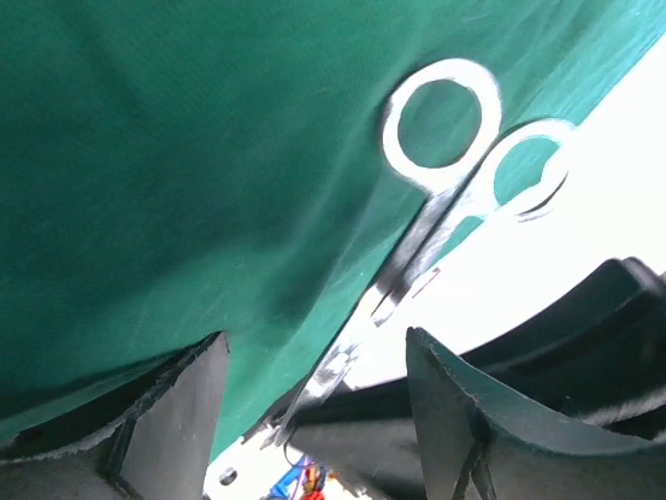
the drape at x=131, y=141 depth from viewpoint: 5.5cm
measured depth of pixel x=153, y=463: 8.6cm
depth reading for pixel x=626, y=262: 14.2cm
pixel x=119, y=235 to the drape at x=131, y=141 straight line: 1.8cm
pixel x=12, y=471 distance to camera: 4.9cm
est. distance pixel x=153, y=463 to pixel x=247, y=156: 5.9cm
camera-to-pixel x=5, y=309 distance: 6.1cm
